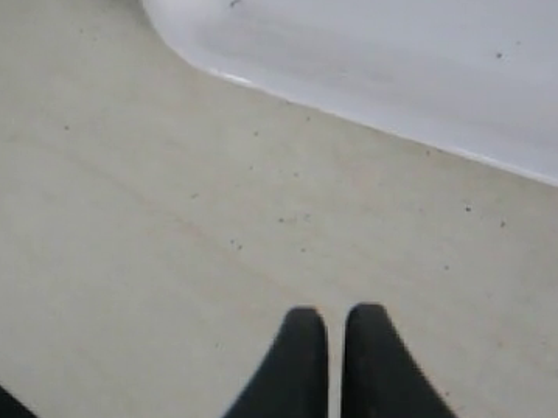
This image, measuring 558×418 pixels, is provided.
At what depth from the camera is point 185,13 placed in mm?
207

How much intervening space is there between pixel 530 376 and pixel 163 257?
106 millimetres

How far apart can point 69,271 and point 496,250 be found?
13.0 centimetres

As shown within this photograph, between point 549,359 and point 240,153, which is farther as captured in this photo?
point 240,153

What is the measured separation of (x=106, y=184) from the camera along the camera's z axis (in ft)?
0.755

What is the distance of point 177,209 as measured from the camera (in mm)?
221

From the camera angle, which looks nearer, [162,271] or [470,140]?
[470,140]

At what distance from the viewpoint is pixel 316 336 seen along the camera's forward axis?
0.346 feet

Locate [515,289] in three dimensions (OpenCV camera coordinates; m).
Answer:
(0.057, 0.020, 0.184)

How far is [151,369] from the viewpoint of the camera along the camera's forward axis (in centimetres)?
23.4

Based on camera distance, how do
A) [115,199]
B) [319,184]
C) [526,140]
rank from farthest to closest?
[115,199], [319,184], [526,140]

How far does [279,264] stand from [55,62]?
0.298ft

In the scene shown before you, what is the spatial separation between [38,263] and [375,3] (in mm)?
133

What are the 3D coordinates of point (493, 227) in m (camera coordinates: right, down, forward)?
(0.052, 0.005, 0.183)

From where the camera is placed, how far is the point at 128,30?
21.8 centimetres

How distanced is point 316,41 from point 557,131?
63 mm

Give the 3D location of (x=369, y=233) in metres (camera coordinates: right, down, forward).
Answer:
(0.023, 0.006, 0.198)

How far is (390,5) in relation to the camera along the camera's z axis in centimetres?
18.3

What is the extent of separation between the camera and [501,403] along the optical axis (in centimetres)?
19.0

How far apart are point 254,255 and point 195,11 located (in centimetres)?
6.8

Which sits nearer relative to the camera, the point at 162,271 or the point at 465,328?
the point at 465,328

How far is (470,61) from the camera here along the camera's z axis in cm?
17.7

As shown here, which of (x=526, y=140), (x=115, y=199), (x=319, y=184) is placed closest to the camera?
(x=526, y=140)
